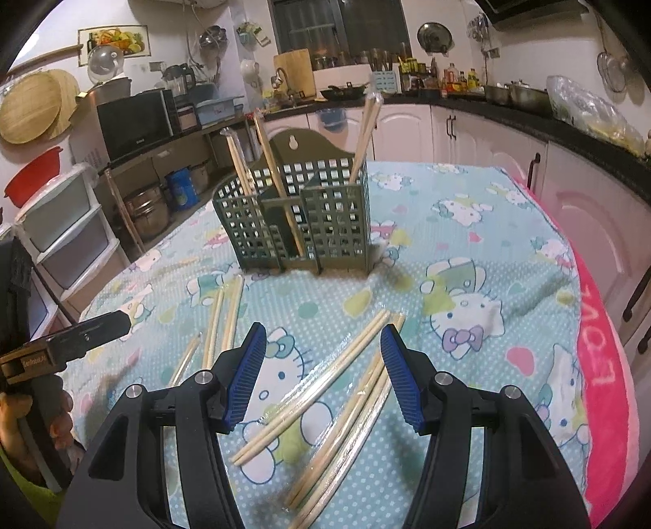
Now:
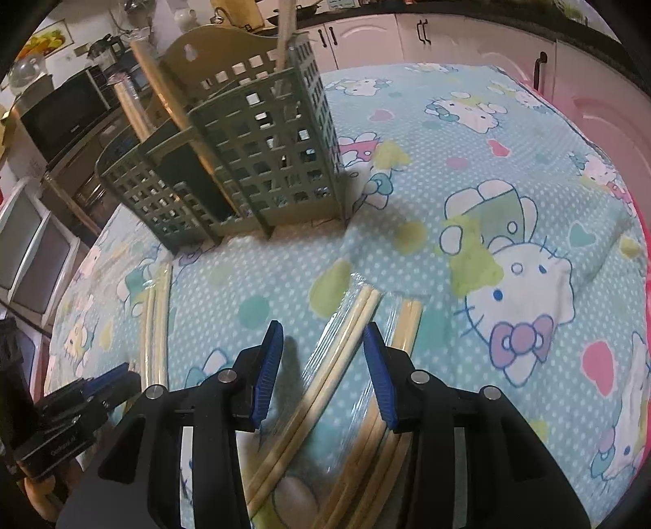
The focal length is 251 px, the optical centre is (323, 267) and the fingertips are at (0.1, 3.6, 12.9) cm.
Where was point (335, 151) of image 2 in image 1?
[368, 231]
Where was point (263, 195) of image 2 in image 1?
[324, 247]
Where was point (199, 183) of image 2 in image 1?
[283, 230]
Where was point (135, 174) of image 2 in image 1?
[245, 210]
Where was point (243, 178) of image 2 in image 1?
[316, 234]
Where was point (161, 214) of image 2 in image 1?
[249, 242]
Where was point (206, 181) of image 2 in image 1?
[288, 230]
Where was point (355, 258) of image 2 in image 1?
[373, 290]
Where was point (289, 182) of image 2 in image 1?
[341, 243]
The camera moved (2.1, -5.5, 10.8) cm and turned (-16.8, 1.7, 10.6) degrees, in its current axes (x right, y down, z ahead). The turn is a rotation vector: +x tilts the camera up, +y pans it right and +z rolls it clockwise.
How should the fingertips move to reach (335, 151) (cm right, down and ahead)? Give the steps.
In image 1: (368, 231)
Lens distortion: too large to triangulate
Depth ≈ 16.0 cm
Right of the camera ≈ 0.8 cm
Down from the camera ≈ -8.0 cm
Offset = (right, down, depth) - fingertips = (0.8, -8.0, 16.0) - (0.1, 3.6, 12.9) = (0.7, -11.6, 3.1) cm
Between the fingers? no
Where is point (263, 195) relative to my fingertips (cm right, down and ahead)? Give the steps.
In image 1: (324, 247)
Lens distortion: too large to triangulate
Depth ≈ 15.6 cm
Right of the camera ≈ -3.9 cm
Down from the camera ≈ -4.7 cm
Offset = (right, down, depth) - fingertips = (-3.9, -4.7, 15.6) - (0.1, 3.6, 12.9) = (-4.0, -8.3, 2.7) cm
Between the fingers? no
